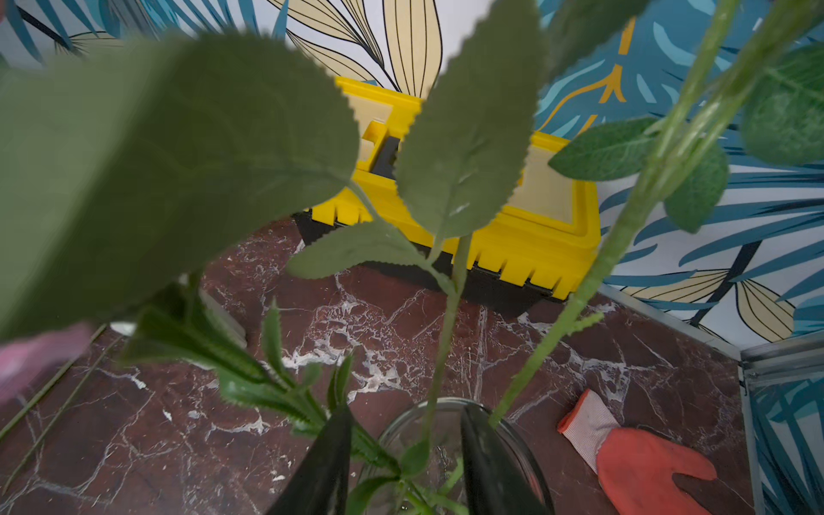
In tool coordinates, the vertical delta from the gripper's pointing axis to the orange glove at column 646, row 463 is 269 millimetres down.
To grasp the yellow toolbox at column 534, row 249, the jaws have to slide right.
Measured sideways from the fingers, the position of the orange glove at column 646, row 463 is 282 millimetres right.
The yellow toolbox at column 534, row 249 appears at a camera distance of 279 millimetres.
